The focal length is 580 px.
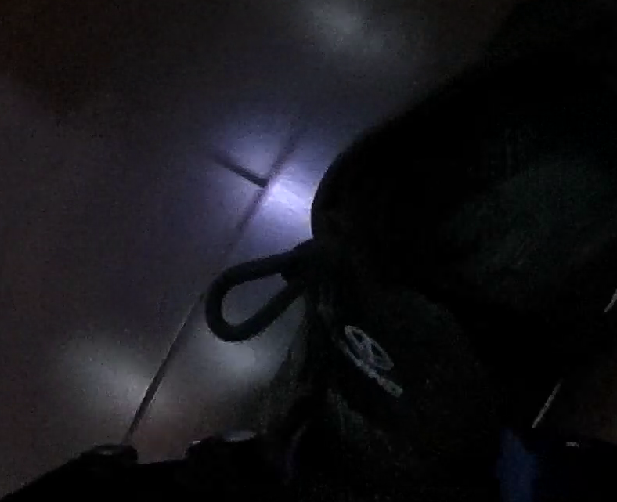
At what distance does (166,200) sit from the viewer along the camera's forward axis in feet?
1.029

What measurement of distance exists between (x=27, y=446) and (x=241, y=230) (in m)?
0.188

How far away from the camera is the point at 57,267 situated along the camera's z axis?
32.9cm

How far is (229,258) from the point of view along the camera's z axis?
0.972 feet

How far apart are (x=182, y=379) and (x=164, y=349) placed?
18 millimetres

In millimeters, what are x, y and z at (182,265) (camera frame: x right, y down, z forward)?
(-66, 7, 303)

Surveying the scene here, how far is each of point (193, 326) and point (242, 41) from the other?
0.159m

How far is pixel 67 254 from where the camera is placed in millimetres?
328

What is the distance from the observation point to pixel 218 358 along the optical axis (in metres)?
0.289

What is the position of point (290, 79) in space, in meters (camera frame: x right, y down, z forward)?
(-0.011, -0.091, 0.306)

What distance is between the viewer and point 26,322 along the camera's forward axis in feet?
1.081

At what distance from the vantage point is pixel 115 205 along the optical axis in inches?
12.73

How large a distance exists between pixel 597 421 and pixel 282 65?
24.0 cm

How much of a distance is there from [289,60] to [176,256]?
12.0cm

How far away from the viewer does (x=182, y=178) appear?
313 mm

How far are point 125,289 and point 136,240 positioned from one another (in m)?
0.027

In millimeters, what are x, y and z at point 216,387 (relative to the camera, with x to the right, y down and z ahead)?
(-47, 67, 286)

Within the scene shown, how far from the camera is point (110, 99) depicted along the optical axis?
0.340 meters
